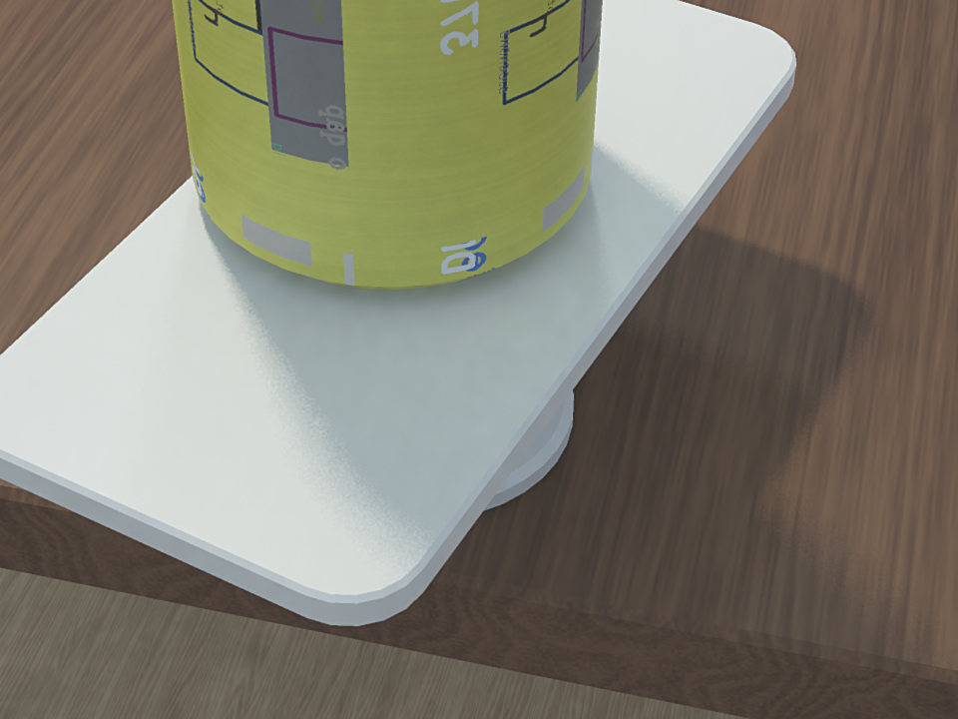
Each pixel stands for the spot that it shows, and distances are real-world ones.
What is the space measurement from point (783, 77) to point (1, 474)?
0.639 feet

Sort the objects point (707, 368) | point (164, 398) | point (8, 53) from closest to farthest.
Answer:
point (164, 398) → point (707, 368) → point (8, 53)

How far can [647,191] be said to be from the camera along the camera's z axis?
15.81 inches

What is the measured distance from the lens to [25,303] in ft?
1.524

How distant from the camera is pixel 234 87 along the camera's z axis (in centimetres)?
35.0

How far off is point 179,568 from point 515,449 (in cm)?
10.7

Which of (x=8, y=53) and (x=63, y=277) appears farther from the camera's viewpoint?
(x=8, y=53)

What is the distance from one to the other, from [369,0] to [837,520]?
16.3cm

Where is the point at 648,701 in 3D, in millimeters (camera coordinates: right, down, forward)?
(121, 244, 1372)

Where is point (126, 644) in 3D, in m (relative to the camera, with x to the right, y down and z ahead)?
(-0.257, 0.208, 1.404)

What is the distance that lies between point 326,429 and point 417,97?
0.062 m

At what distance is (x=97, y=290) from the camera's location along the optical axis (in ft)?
1.238

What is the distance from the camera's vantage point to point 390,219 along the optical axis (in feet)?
1.175

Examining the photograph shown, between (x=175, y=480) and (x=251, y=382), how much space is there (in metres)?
0.027

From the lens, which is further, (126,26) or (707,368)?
(126,26)

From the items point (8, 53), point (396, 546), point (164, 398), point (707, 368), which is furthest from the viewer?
point (8, 53)

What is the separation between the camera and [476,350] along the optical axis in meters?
0.366

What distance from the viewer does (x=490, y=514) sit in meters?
0.417

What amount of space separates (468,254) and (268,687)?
1.051 metres

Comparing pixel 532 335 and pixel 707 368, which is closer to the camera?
pixel 532 335

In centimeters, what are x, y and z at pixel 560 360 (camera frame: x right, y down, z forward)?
(1.5, 0.0, 36.4)

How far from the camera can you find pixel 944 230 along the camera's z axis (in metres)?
0.488

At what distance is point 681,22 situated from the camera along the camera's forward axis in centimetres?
44.7
